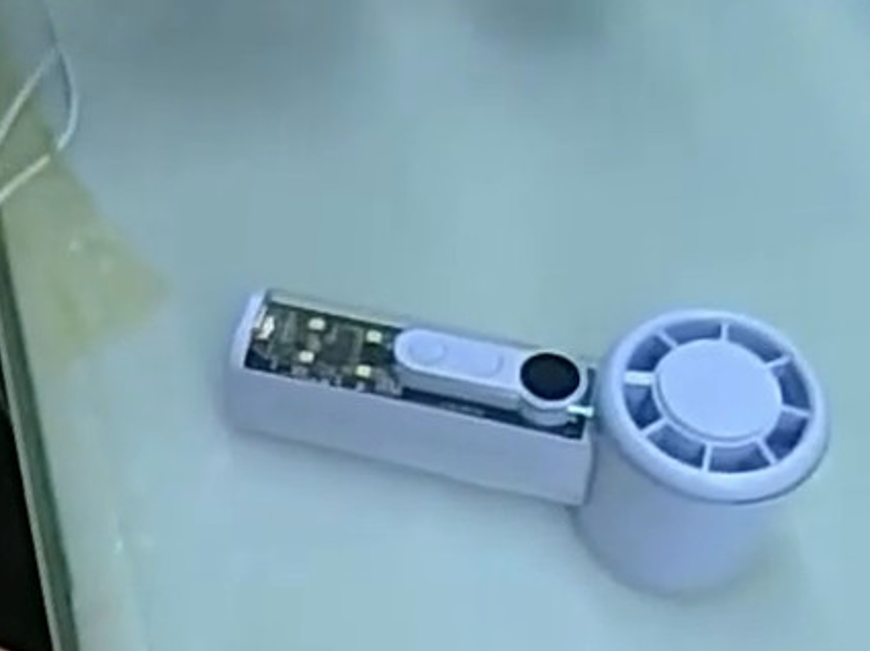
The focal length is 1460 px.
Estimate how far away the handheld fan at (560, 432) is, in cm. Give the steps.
Edge pixels: (228, 417), (827, 443)
Physical size ≈ 16.2 cm
Size in pixels = √((827 − 228)² + (443 − 417)²) = 600 px
Distance from the camera = focal length × physical size ÷ size in pixels = 1460 × 16.2 ÷ 600 = 39.4 cm
